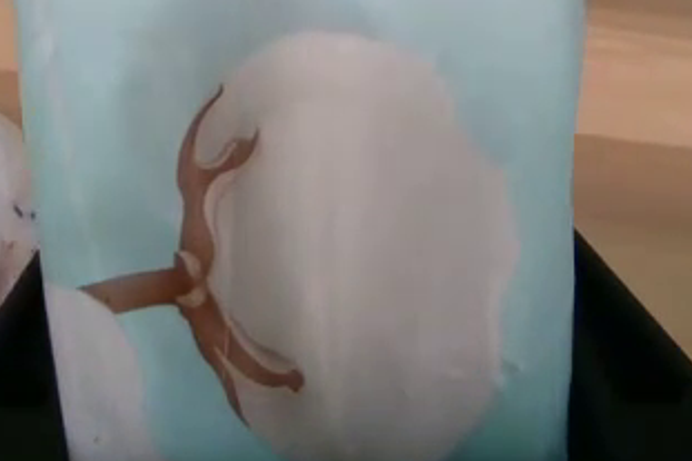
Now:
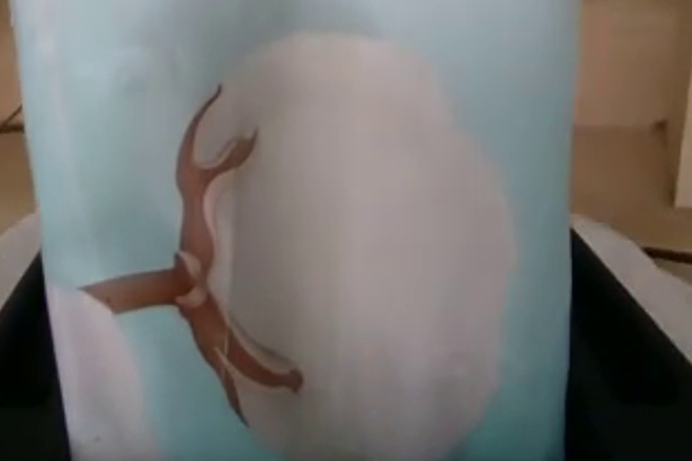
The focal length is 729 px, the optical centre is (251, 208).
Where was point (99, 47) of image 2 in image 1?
moved
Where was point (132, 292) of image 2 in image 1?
moved
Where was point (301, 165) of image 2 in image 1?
moved
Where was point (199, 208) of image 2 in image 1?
moved
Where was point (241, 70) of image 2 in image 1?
moved
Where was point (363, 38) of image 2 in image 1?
moved
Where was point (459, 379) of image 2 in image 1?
moved
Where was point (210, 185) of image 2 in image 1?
moved
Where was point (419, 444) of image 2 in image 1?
moved
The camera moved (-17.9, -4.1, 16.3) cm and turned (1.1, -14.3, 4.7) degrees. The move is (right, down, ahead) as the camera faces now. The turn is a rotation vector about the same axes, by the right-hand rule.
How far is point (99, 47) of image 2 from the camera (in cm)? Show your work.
In image 1: it moved, so can't triangulate
Depth by eye: about 7.9 cm
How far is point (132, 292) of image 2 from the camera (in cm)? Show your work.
In image 1: it moved, so can't triangulate
Depth by eye: about 7.9 cm
